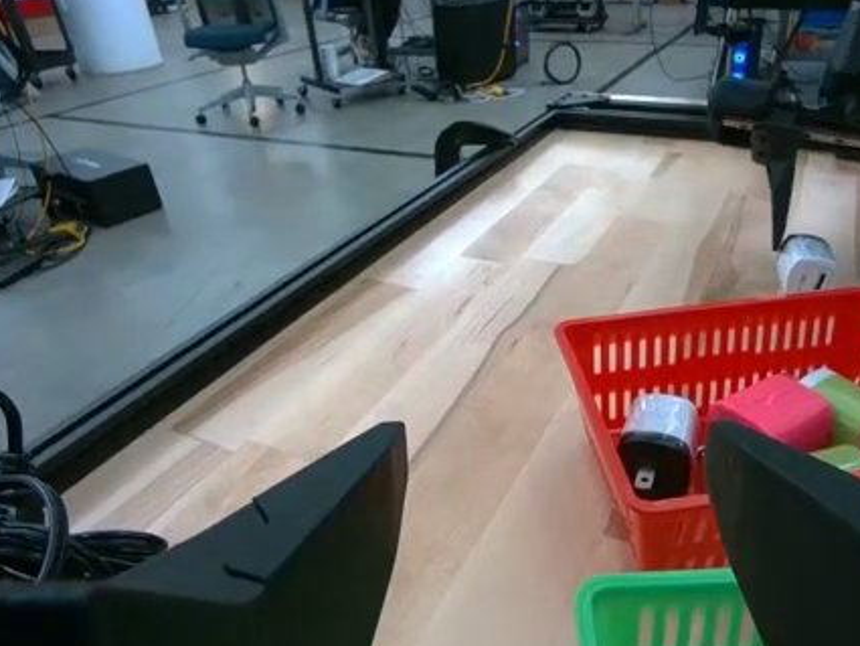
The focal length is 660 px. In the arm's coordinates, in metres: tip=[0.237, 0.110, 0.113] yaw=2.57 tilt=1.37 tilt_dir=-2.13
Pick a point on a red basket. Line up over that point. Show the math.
Red basket: pixel (719, 355)
Where the gripper would land: below the image
Offset right in the image ≈ 0.085 m
Offset up in the image ≈ 0.170 m
Image right, in the arm's axes = (cos(yaw), sin(yaw)) = (cos(2.57), sin(2.57)) = (-0.841, 0.541)
Image up, in the arm's axes = (-sin(yaw), cos(yaw)) = (-0.541, -0.841)
Move = offset right × image right + offset up × image up = 0.085 × (-0.841, 0.541) + 0.170 × (-0.541, -0.841) = (-0.163, -0.097) m
Target = tip + move = (0.237, 0.110) + (-0.163, -0.097) = (0.074, 0.013) m
Distance to move = √((-0.163)² + (-0.097)²) = 0.190 m
Lined up already (within 0.02 m)? 0.190 ≥ 0.02, so no
